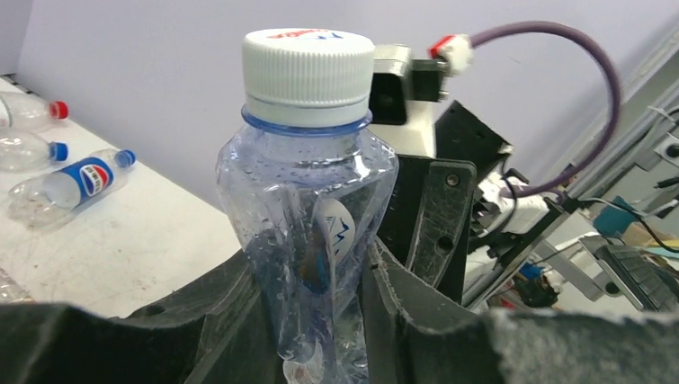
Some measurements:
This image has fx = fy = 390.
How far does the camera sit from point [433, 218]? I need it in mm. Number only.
195
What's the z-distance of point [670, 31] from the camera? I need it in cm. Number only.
69.3
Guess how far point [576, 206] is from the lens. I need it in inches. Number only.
27.8
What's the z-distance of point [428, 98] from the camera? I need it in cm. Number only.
21.6
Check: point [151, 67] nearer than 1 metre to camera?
yep
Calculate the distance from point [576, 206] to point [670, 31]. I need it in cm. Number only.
35.1
